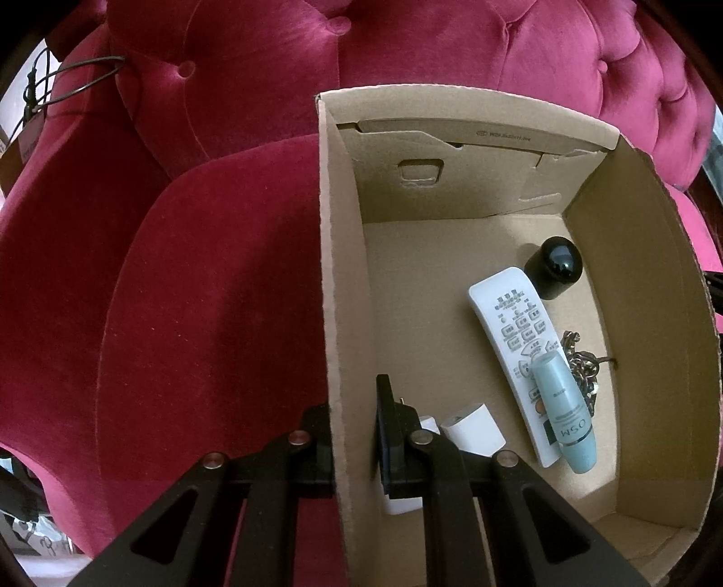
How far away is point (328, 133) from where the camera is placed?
0.11 metres

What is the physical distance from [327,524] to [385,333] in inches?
5.24

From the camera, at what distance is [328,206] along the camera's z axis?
0.293 feet

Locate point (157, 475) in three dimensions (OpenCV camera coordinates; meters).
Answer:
(-0.159, 0.133, 0.153)

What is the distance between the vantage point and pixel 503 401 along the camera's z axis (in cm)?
15.7

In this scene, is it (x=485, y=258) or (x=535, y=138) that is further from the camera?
(x=485, y=258)

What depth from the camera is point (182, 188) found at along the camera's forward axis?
0.897 ft

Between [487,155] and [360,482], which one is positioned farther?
[487,155]

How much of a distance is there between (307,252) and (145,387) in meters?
0.18

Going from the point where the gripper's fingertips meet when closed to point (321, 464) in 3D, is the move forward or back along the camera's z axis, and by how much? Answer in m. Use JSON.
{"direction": "back", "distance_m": 0.062}

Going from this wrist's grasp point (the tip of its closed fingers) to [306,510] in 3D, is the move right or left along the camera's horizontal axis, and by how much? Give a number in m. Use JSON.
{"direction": "left", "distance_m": 0.031}

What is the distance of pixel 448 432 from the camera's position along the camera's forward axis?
0.454 ft

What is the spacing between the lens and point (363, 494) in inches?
2.81

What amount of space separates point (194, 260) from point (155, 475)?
7.62 inches

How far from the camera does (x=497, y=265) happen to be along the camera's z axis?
190mm

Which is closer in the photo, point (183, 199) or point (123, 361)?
point (123, 361)

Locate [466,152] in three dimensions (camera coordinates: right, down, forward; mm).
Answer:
(69, -98, 143)

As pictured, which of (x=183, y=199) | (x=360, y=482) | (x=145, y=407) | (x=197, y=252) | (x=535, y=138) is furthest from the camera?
(x=183, y=199)

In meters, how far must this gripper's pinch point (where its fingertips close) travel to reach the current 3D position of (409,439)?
0.06

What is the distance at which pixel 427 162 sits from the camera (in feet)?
0.50

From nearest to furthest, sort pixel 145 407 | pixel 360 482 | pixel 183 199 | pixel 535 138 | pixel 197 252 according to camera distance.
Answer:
pixel 360 482 → pixel 535 138 → pixel 145 407 → pixel 197 252 → pixel 183 199

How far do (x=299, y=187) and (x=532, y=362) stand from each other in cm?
23.8

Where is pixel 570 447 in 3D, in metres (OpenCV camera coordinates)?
(0.129, 0.081, 0.113)

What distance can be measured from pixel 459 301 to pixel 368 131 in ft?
0.41

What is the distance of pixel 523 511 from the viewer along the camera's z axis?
4.3cm

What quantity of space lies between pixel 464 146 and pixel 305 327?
0.16 meters

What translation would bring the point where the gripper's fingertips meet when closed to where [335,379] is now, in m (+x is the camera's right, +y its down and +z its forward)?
(-0.005, -0.017, -0.059)
